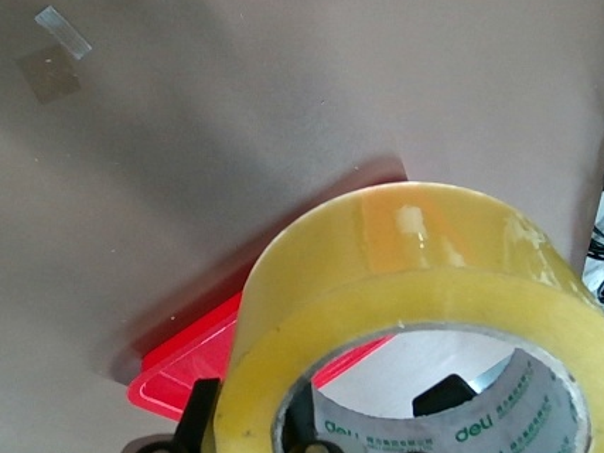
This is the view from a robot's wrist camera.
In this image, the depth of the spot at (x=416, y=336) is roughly 80.8 cm.
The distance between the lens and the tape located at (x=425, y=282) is 11.4 cm.
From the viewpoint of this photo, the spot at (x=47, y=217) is 34.8 cm away.
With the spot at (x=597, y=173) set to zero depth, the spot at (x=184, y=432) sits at -59.7 cm.
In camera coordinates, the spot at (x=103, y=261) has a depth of 40.1 cm.
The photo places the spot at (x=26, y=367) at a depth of 44.3 cm.
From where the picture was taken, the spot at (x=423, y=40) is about 40.1 cm away.
